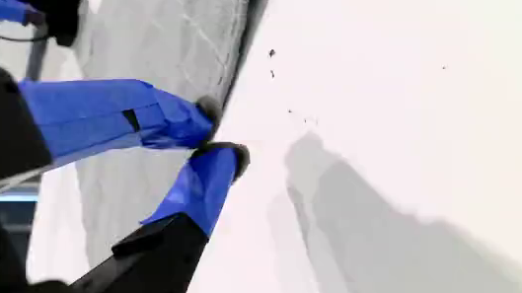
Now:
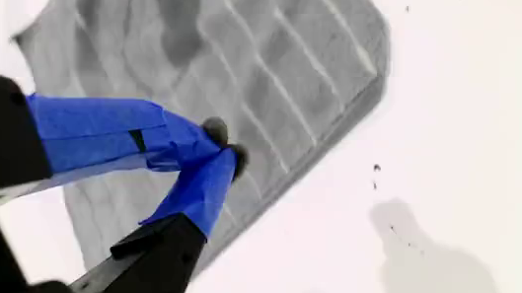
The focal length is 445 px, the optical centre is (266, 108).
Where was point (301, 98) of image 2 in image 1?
[213, 30]
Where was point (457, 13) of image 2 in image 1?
out of view
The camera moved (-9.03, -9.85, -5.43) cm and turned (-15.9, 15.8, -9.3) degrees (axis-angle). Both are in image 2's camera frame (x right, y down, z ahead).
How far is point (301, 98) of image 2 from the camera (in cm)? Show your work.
Match in image 1: (213, 30)
Lens distortion: small
With the camera's turn undone = (213, 30) rotated by (15.9, -15.8, 9.3) degrees = (96, -140)
Parallax in y = -140 − 98 = -238 px
Pixels from centre = -140 − 108 = -248 px
Depth = (focal length × move down − pixels from centre × move ahead) / parallax = (445 × (-9.85) − (-248) × (-5.43)) / (-238) = (-4383.25 − 1346.64) / (-238) = -5729.89 / (-238) = 24.1 cm
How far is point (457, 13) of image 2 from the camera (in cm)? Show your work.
Match in image 1: out of view, so can't triangulate
Estimated depth ≈ 18.8 cm
